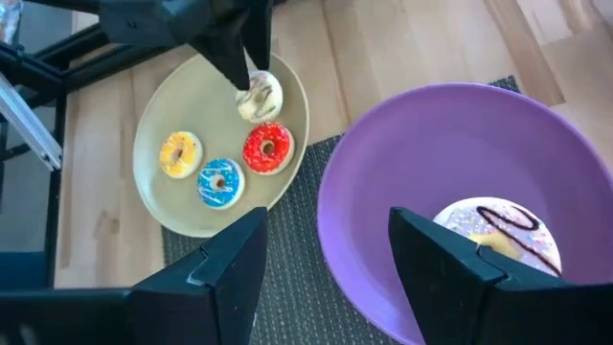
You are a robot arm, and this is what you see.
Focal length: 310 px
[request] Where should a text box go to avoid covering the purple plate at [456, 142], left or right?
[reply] left
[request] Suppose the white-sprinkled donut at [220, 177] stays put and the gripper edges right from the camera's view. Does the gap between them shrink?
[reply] no
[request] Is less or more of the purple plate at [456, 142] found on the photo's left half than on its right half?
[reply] less
